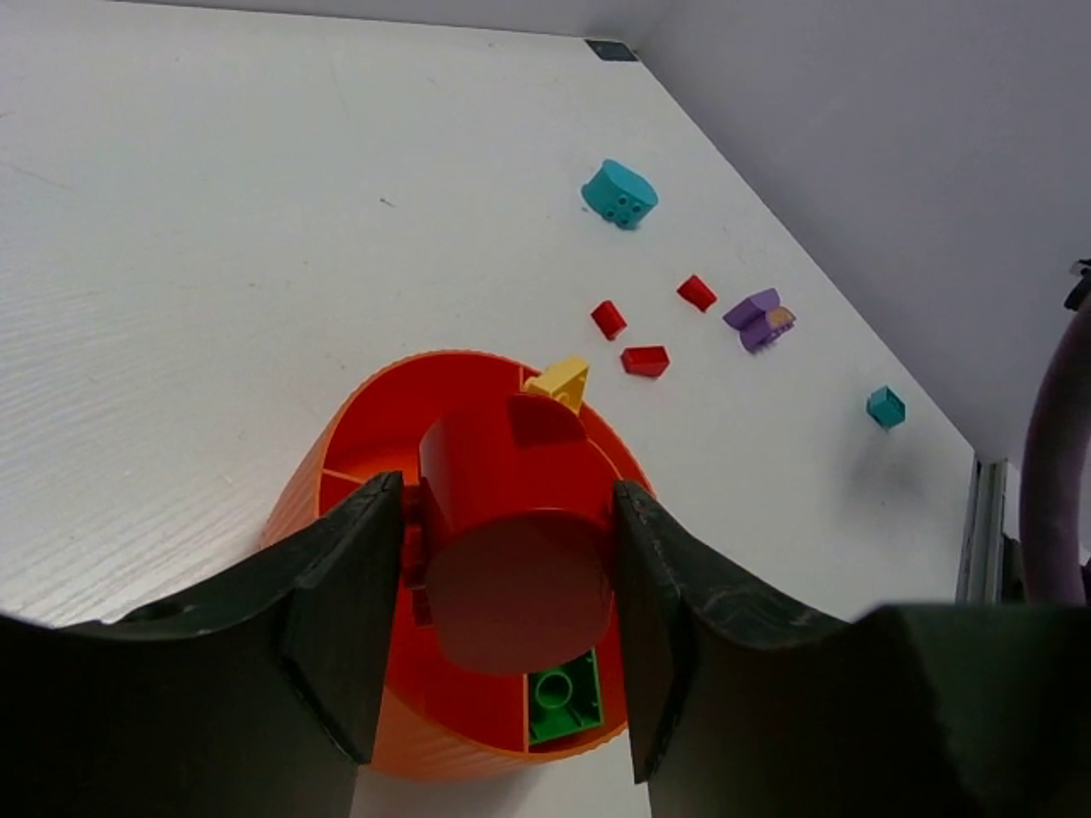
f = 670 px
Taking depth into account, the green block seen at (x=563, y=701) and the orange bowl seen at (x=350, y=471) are 13.2 cm apart.
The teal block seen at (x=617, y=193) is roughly 5.4 cm across.
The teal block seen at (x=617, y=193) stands 3.2 cm high.
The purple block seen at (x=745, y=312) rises 3.2 cm from the table.
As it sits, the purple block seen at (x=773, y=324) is 3.2 cm tall.
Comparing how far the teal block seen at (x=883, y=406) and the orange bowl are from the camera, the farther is the teal block.
